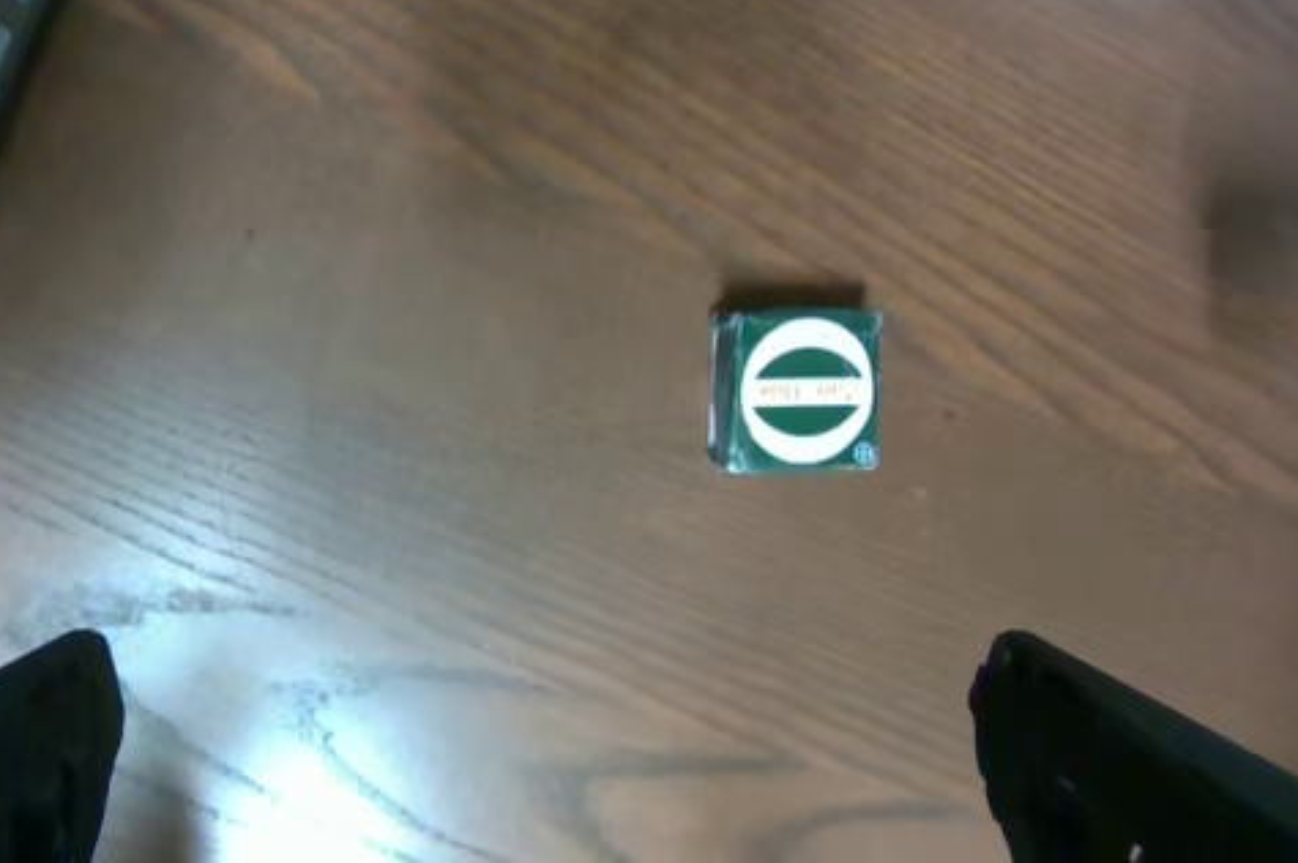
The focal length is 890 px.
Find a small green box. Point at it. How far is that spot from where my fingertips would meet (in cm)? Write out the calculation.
Where the fingertips would meet: pixel (529, 687), depth ≈ 9.5 cm
Small green box: pixel (796, 356), depth ≈ 34.2 cm
Forward = object depth − fingertip depth = 34.2 − 9.5 = 24.7 cm
Right of the fingertips ≈ 10.0 cm
Down from the fingertips ≈ -4.0 cm
Total distance = √(forward² + right² + down²) = √(24.7² + 10.0² + (-4.0)²) = 26.9 cm
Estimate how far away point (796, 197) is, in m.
0.366
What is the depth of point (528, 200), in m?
0.346
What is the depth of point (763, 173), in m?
0.362
